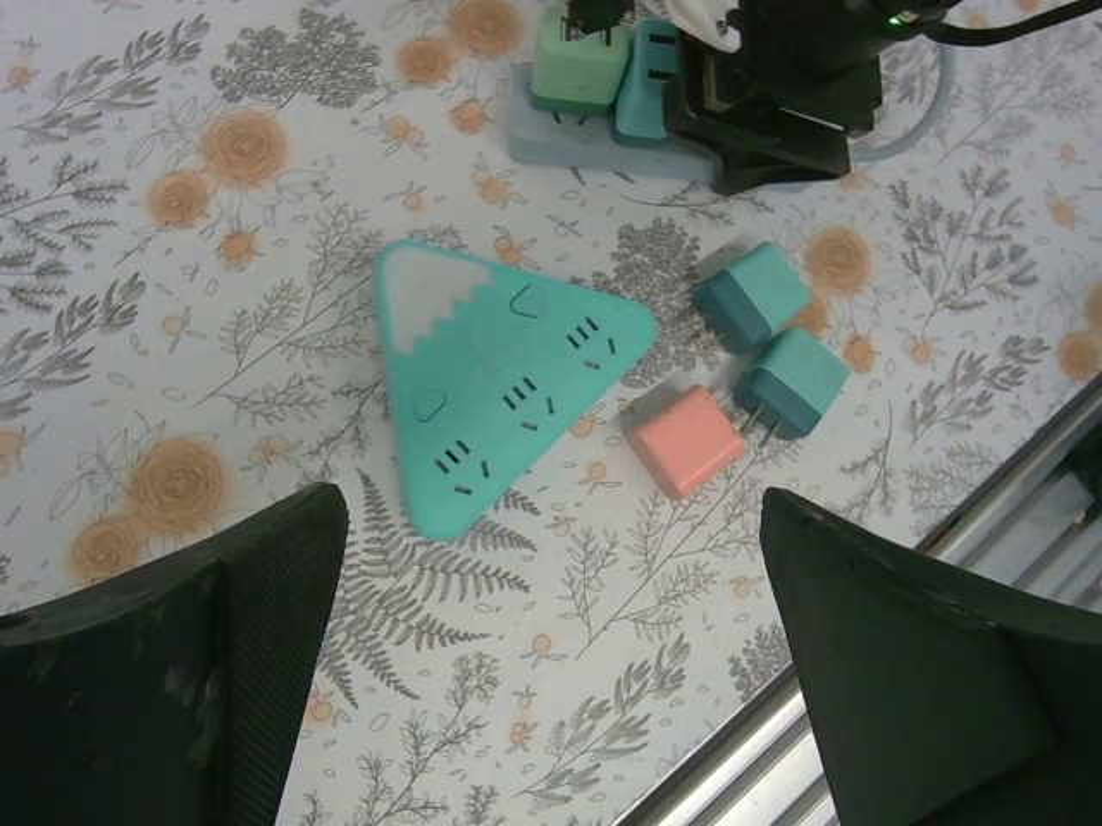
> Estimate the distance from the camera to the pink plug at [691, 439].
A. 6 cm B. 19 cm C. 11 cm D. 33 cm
D.
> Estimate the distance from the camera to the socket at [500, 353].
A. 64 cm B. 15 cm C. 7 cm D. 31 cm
D.
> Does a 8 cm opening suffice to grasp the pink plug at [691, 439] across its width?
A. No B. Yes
B.
